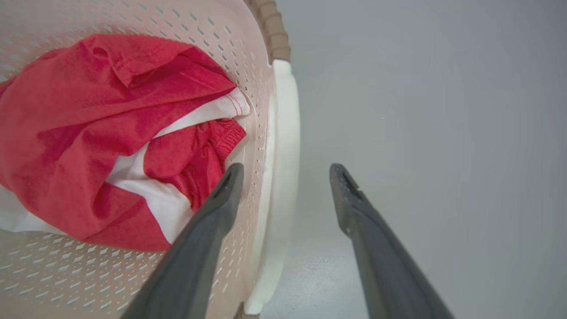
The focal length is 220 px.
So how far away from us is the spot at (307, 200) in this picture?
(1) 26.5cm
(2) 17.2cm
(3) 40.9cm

1

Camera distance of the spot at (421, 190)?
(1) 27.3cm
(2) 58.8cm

1

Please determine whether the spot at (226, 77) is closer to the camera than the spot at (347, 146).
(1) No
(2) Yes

2

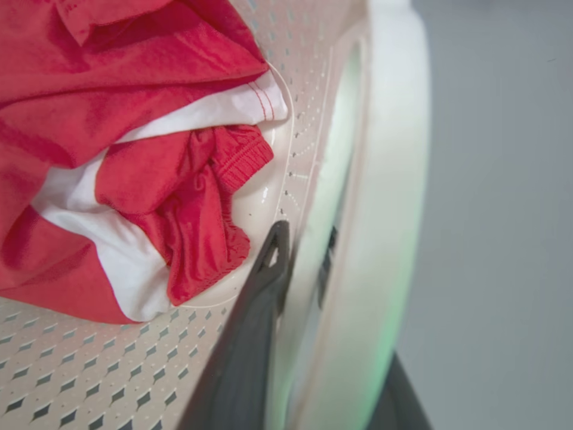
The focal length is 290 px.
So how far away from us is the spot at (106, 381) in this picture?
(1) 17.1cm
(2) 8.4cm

1

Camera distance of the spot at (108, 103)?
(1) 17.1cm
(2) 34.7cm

1

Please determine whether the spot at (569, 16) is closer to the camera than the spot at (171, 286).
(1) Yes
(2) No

2

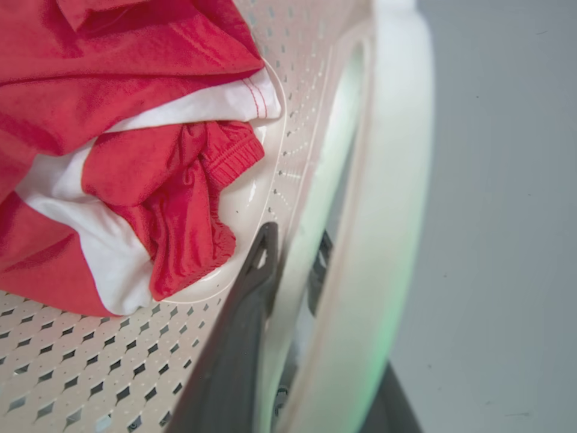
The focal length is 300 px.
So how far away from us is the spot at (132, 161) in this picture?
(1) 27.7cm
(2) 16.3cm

2

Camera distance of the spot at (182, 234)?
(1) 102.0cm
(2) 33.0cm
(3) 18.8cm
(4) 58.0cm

3

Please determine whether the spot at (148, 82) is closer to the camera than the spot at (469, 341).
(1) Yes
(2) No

1

